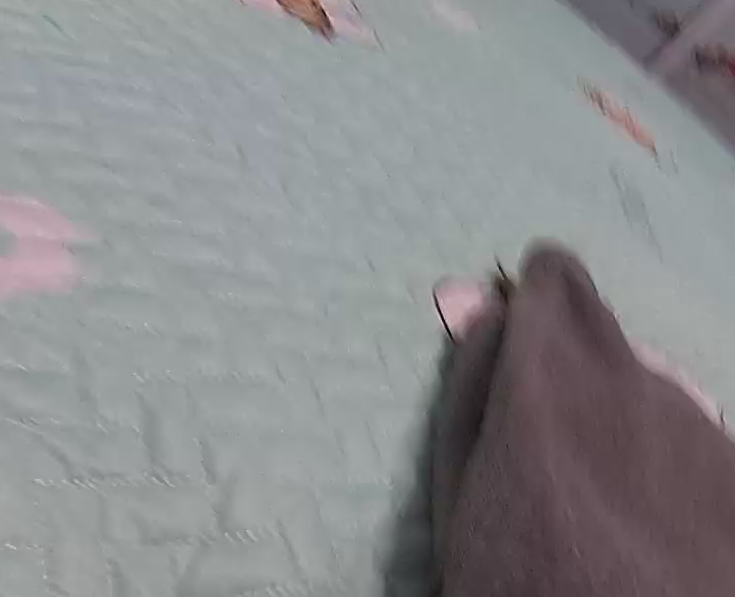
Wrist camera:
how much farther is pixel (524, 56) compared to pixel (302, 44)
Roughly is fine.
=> 325 millimeters
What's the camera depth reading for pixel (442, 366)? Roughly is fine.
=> 256 millimeters
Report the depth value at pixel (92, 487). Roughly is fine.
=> 151 millimeters
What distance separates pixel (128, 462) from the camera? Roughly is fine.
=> 160 millimeters
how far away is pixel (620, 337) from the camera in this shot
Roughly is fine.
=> 285 millimeters
